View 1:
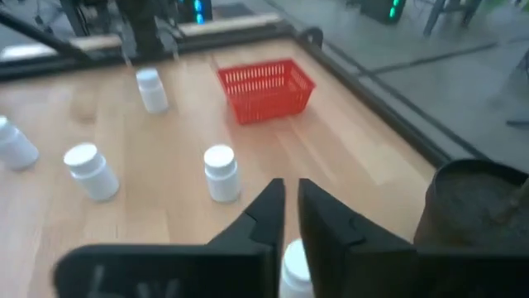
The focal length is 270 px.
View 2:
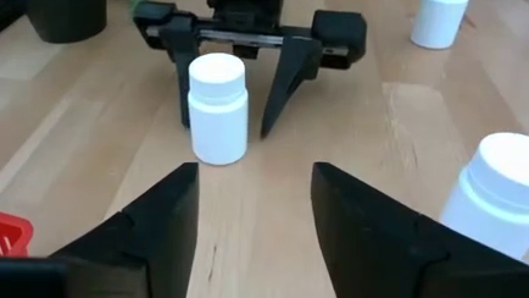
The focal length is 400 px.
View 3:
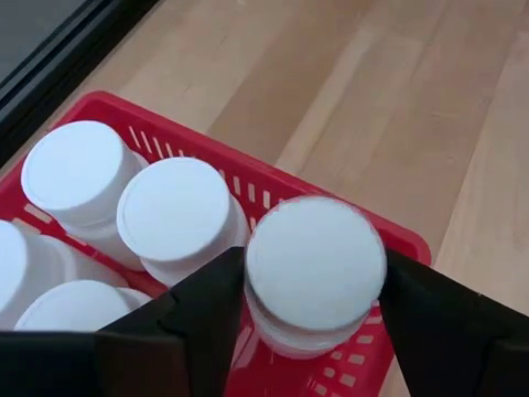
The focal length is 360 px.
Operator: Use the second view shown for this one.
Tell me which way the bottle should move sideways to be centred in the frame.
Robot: Left
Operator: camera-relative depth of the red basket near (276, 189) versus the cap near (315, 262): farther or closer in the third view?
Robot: Farther
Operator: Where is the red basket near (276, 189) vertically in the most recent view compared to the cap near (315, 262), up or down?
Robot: Up
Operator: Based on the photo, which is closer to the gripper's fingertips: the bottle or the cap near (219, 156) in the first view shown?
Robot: The cap
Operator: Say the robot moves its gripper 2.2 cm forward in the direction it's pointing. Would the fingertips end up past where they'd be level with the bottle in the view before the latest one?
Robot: No
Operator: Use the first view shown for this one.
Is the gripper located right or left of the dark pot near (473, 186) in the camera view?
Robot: Left
